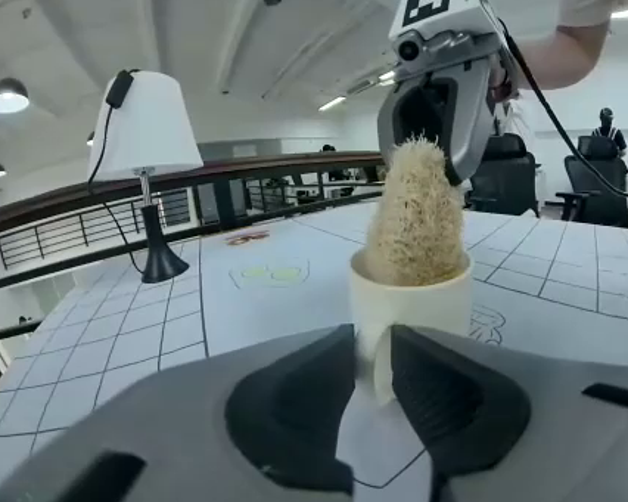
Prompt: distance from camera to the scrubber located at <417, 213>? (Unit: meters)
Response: The scrubber located at <417, 213> sits about 0.108 m away.

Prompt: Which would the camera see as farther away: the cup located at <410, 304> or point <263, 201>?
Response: Point <263, 201> sits farther back.

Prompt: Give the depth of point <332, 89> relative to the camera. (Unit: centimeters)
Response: It's roughly 537.2 cm from the lens.

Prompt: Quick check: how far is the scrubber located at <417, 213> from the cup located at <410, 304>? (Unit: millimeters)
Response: Estimated: 49 mm.

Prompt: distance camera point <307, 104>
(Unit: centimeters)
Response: Roughly 594.2 cm.

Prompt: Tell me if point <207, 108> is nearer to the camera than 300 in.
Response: yes

